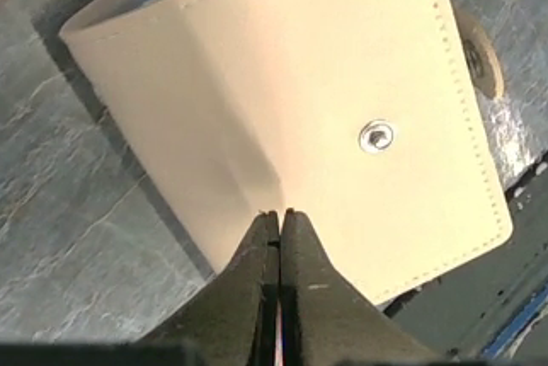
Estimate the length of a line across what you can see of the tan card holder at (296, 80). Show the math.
True size ≈ 7.8 cm
Opposite edges: (168, 203), (453, 22)
Size in the image = √((453 - 168)² + (203 - 22)²) = 338 px
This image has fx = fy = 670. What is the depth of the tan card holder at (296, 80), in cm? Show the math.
Depth = focal length × true size / size in the image = 670 × 7.8 / 338 = 15.5 cm
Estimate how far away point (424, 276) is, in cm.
18.2
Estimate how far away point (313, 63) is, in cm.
14.1
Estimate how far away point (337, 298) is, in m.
0.096
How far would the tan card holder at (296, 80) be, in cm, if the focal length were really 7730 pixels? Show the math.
Depth = focal length × true size / size in the image = 7730 × 7.8 / 338 = 178.4 cm
